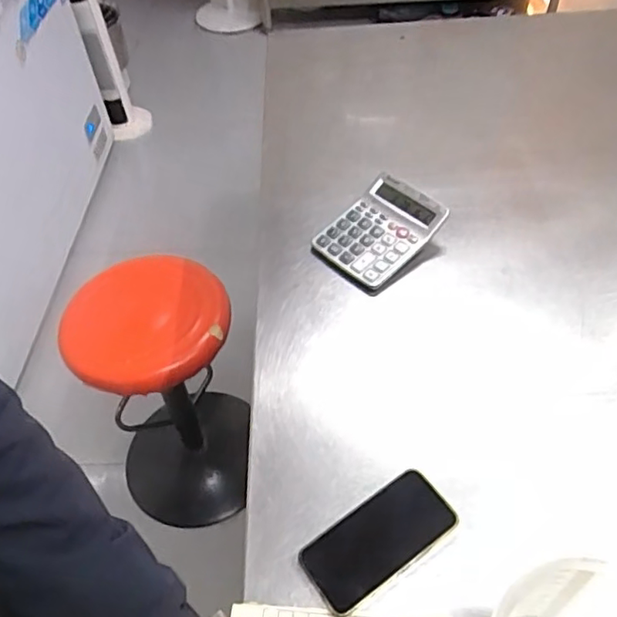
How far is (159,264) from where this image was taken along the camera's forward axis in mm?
1216

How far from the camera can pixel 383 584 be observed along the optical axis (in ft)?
1.909

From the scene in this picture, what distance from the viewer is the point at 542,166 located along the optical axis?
1.004m

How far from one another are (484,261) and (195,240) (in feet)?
4.756

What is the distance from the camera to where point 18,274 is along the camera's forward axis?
219.2 cm

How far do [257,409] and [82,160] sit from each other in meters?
1.792

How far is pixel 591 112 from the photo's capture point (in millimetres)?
1188

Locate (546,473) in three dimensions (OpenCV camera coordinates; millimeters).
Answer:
(326, 227, 812)

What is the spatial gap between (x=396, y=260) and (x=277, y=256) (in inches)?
7.95

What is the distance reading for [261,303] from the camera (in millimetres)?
852

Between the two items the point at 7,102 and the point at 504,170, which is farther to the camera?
the point at 7,102

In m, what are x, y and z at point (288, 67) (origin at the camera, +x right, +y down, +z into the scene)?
(-0.044, -0.521, 1.282)

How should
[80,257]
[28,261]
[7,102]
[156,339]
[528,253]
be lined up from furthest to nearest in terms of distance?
[80,257], [28,261], [7,102], [156,339], [528,253]

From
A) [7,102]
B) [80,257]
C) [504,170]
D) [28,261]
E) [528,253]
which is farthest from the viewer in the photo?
[80,257]

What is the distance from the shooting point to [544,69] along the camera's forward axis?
1.281 m

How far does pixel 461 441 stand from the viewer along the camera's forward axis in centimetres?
84.4

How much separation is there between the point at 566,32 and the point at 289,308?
0.979m

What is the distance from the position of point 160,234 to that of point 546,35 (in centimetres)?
160.6

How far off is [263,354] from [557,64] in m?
0.978

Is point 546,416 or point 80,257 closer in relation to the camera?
point 546,416

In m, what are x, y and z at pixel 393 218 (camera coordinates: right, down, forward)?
(0.130, -0.137, 0.905)

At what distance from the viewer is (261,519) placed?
65.0cm
